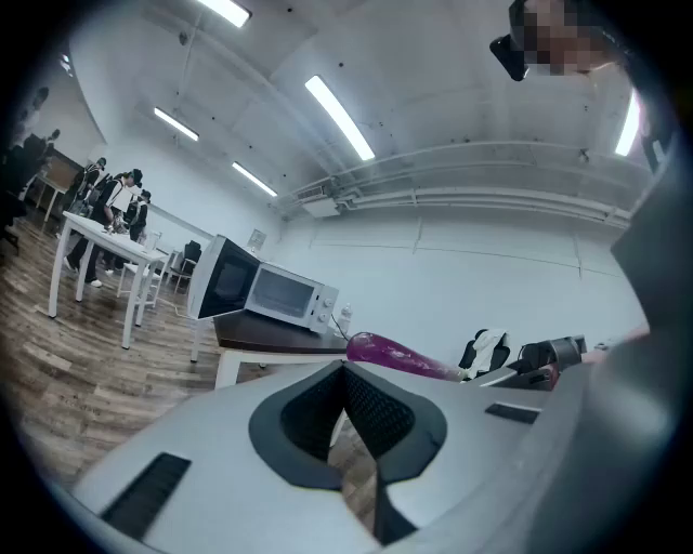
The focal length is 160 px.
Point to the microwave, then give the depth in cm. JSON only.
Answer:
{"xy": [283, 294], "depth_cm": 78.2}

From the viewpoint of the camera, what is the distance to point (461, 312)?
1.80 m

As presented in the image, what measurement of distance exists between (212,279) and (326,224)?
381.6cm

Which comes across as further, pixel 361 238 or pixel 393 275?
pixel 361 238

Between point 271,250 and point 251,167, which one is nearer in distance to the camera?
point 251,167

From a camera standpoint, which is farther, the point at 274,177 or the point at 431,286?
the point at 274,177

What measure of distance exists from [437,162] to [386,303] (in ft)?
7.91

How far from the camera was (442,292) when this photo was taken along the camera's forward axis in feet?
6.63

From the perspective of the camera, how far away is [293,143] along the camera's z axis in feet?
8.43

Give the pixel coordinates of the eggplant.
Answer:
[401,355]

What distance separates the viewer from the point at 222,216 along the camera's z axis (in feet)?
11.60

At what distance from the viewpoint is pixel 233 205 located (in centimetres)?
369.6

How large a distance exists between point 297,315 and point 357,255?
236.8 centimetres

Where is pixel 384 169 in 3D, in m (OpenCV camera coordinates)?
(0.691, -1.969, 2.618)

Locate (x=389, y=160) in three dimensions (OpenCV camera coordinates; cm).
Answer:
(73.9, -204.2, 245.2)

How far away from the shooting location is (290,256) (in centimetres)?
428.4

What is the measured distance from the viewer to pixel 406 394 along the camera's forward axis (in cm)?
6.1

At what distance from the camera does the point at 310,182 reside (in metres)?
3.56

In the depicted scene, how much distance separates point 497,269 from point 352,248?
2431 millimetres
